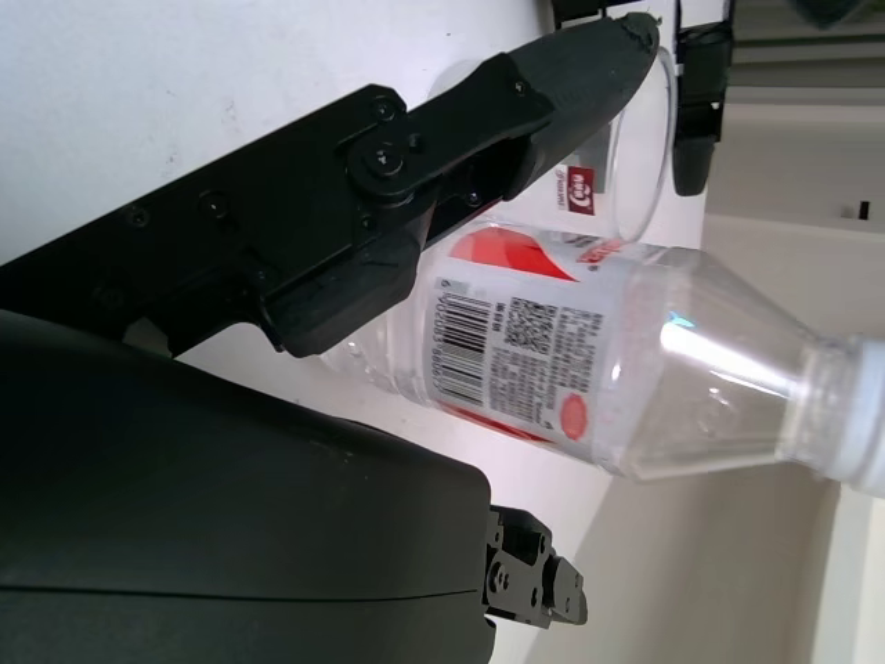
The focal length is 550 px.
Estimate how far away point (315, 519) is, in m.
0.07
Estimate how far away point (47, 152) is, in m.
0.11
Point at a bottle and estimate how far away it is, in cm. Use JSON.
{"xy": [622, 372], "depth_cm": 11.7}
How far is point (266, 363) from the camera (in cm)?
17.6
